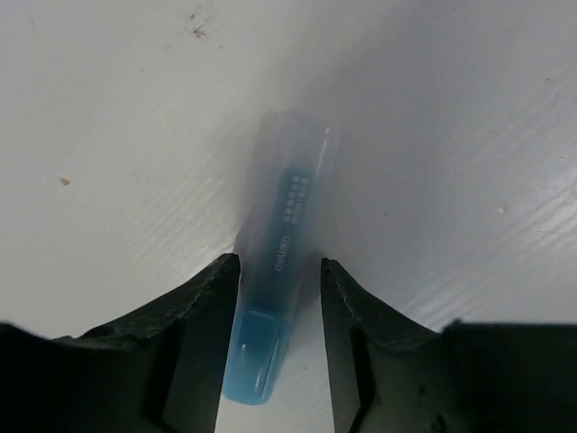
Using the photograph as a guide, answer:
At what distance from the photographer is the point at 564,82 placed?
0.130 m

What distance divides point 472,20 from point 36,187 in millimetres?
181

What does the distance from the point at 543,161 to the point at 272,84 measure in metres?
0.103

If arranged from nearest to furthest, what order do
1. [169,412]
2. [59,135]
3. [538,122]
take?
[169,412], [538,122], [59,135]

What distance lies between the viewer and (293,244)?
150 mm

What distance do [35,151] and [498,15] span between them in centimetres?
18.3

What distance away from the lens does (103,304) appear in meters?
0.168

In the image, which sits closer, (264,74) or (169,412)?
(169,412)

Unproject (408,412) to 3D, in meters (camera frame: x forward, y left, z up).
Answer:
(0.047, -0.015, -0.025)

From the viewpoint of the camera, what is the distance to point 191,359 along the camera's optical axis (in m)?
0.084

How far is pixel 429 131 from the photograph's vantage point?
138 mm

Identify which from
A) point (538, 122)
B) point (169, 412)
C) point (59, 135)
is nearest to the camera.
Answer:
point (169, 412)

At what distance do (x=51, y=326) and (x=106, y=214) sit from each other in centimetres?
6.3

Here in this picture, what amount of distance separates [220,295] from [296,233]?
0.144 ft

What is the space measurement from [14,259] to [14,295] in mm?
17

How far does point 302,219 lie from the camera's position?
0.487 feet

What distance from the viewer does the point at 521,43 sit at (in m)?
0.129

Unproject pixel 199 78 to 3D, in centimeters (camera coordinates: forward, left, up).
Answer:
(14.4, 3.3, 5.2)

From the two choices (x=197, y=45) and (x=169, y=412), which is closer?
(x=169, y=412)

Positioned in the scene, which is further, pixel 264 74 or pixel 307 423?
pixel 307 423

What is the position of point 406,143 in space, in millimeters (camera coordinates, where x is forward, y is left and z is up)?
(140, -44, 27)

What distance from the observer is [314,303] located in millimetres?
157

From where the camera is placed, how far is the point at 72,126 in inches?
6.02
